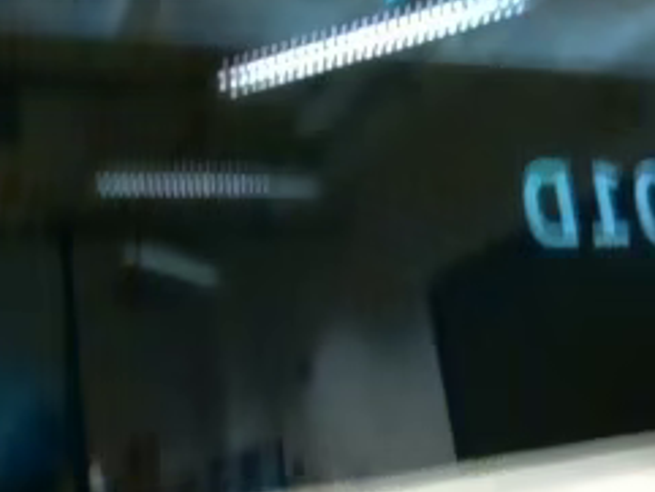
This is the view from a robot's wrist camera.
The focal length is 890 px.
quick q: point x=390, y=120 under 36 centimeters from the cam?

no

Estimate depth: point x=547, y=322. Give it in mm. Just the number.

841

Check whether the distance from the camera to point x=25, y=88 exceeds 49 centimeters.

yes

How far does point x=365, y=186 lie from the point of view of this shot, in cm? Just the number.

80.2

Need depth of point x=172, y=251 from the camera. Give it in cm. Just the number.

71.0

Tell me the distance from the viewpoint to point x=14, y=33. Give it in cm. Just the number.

71.5

